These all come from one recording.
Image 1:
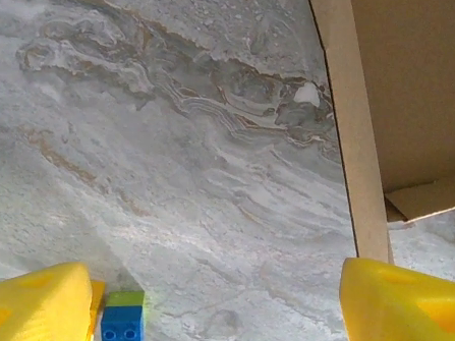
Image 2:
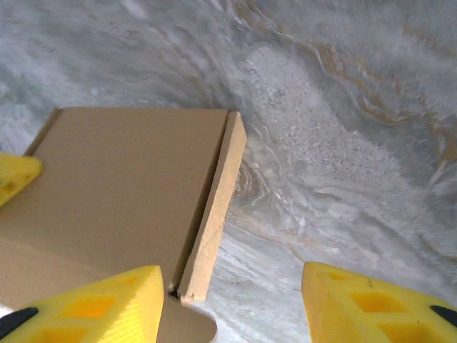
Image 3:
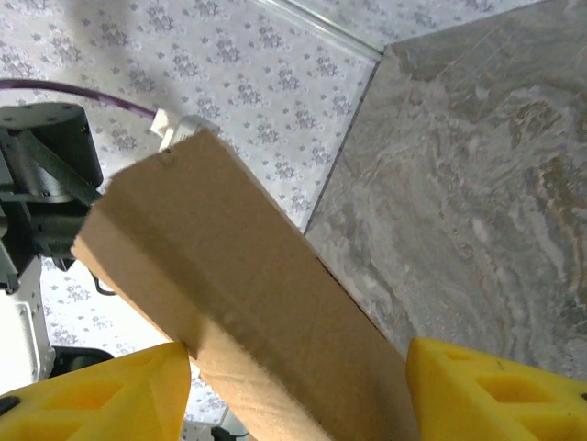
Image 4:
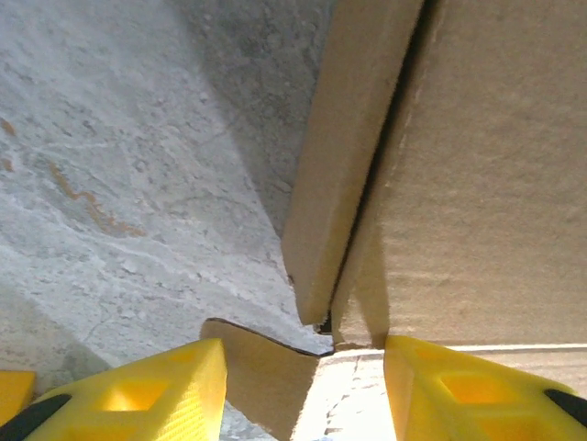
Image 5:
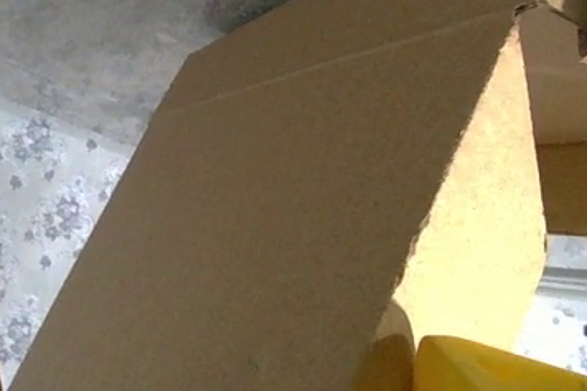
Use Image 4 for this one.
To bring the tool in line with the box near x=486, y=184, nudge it right.
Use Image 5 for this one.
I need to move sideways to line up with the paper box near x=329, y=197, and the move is 0.9 inches right.
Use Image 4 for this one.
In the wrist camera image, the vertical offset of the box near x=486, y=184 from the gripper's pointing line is 1.9 inches up.
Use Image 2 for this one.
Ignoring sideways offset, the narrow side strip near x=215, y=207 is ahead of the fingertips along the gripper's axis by 4.0 inches.
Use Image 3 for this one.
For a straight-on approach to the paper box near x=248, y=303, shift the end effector 0.4 inches left and 0.8 inches up.
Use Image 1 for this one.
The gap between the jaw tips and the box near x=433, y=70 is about 11.9 inches.
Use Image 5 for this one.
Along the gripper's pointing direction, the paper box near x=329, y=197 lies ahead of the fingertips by 1.4 inches.
